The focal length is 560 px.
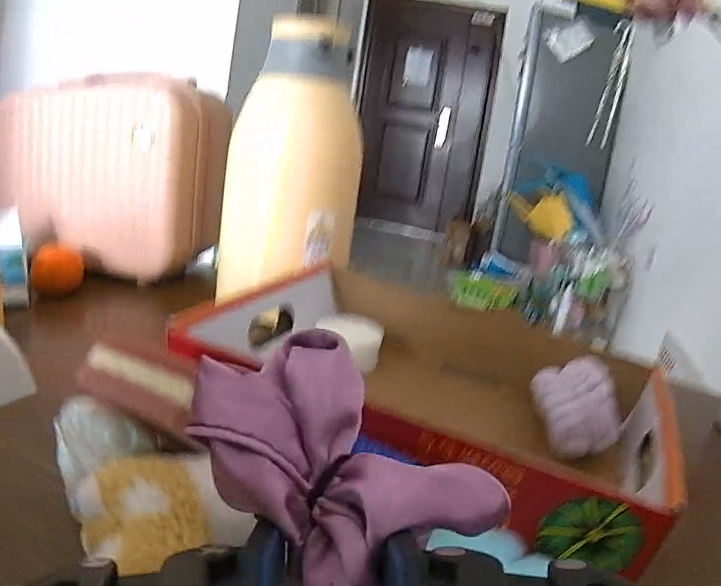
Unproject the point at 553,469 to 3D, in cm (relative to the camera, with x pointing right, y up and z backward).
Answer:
(10.0, -8.7, -26.3)

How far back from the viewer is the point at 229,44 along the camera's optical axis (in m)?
2.65

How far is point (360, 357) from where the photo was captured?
1.570 feet

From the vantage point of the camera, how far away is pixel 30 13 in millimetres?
2848

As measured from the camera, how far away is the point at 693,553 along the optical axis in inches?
12.07

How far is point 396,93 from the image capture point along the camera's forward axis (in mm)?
4666

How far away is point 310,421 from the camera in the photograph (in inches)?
5.48

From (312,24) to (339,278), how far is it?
0.26m

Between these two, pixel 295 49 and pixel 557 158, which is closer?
pixel 295 49

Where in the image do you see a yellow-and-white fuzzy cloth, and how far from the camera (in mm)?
[141,506], 212 mm

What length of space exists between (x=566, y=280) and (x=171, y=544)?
6.864 feet

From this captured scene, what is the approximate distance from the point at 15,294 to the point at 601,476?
0.59 meters

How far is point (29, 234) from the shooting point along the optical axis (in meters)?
0.63

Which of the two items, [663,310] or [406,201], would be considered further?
[406,201]

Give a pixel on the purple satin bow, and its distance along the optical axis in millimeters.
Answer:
(331,476), 136 millimeters

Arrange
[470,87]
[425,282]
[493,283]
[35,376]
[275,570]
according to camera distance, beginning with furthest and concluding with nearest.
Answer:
[470,87] → [425,282] → [493,283] → [35,376] → [275,570]

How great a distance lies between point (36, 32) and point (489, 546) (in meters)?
3.86

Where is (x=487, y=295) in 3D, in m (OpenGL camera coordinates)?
(0.643, -0.001, -2.792)

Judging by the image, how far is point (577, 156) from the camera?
2868 mm
